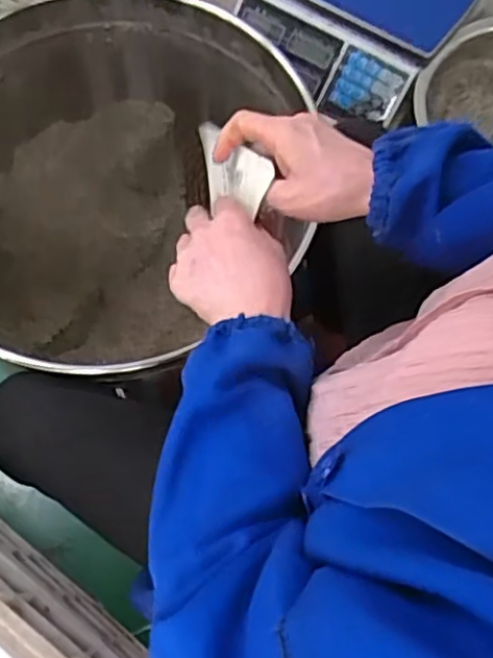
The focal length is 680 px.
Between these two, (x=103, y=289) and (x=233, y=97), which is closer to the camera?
(x=233, y=97)

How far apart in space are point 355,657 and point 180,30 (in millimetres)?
911

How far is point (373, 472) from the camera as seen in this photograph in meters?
0.262

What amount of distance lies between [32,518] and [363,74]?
33.72 inches

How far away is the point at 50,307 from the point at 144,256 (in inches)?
7.77

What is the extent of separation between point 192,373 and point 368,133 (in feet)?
1.920

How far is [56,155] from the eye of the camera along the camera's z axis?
1.125 m

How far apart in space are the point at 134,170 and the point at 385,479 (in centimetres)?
101.5

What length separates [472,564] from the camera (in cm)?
19.1

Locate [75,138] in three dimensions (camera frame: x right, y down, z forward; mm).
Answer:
(-277, -302, 1123)

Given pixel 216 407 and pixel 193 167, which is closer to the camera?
pixel 216 407

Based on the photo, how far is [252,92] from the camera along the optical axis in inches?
40.38

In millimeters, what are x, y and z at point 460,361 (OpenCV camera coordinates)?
(88, 15, 294)

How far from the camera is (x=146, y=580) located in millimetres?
674

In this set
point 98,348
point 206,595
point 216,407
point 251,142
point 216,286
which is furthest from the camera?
point 98,348

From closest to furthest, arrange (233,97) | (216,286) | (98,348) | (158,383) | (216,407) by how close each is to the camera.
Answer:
1. (216,407)
2. (216,286)
3. (158,383)
4. (233,97)
5. (98,348)

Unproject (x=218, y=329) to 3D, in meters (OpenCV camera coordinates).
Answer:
(-0.022, 0.001, 0.510)

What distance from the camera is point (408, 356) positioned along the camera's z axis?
1.110ft

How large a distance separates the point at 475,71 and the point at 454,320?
793 millimetres

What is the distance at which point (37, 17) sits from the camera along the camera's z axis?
0.929 metres

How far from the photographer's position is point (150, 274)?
1.217 meters

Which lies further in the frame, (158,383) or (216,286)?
(158,383)

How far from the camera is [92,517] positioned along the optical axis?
0.684 m
